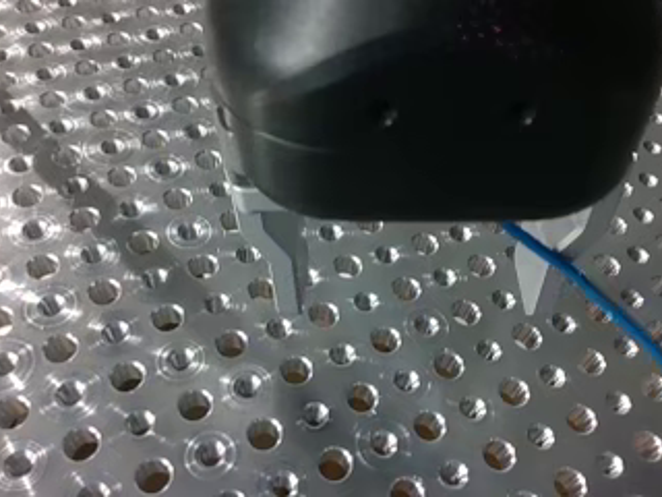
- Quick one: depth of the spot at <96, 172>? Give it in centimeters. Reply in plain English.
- Around 21.4 centimeters.
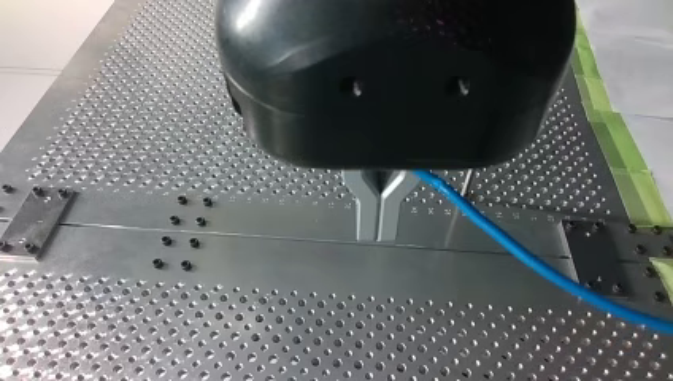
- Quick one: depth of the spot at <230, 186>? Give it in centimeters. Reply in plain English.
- Around 59.4 centimeters.
